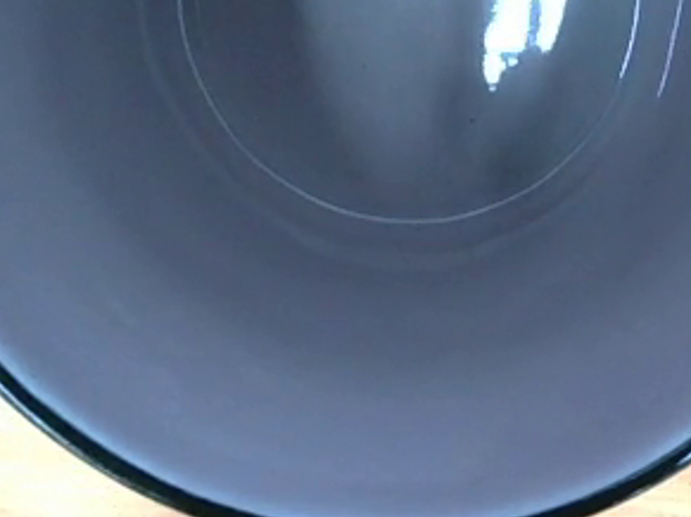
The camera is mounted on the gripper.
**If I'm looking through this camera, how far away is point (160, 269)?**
10.6 centimeters

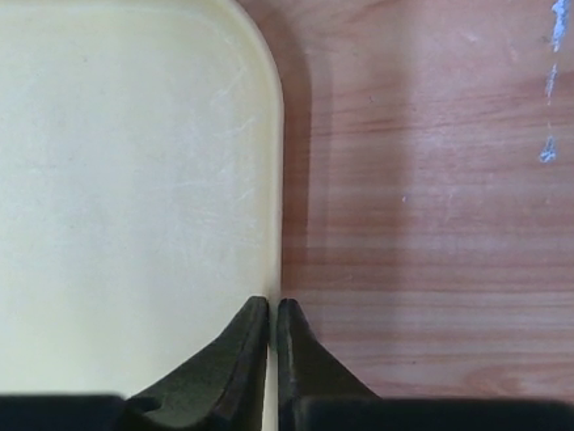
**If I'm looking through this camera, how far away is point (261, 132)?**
14.1 centimeters

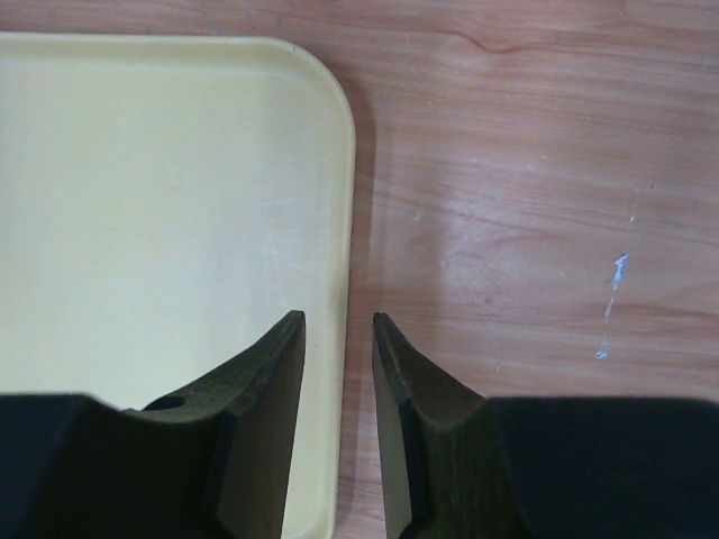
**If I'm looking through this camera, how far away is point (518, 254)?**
16.2 centimeters

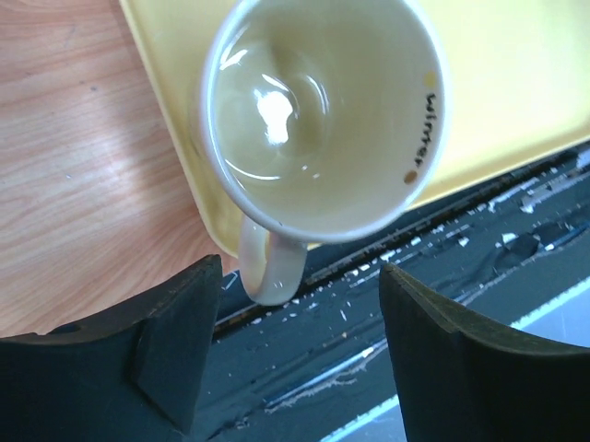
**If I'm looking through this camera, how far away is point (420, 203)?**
23.5 centimeters

